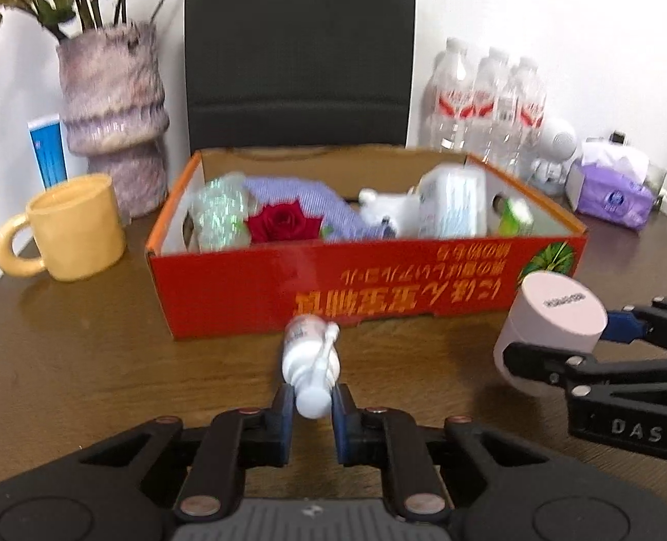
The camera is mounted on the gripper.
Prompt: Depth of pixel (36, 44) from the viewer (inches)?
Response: Estimated at 14 inches.

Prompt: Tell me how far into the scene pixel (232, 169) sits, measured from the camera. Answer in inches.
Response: I'd say 16 inches.

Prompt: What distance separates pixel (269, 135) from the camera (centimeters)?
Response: The camera is 41 centimeters from pixel (269, 135).

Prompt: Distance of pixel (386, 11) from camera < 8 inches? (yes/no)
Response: No.

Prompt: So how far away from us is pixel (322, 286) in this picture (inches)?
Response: The depth is 10 inches.

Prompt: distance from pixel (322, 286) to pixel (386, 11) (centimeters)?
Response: It comes to 33 centimeters.

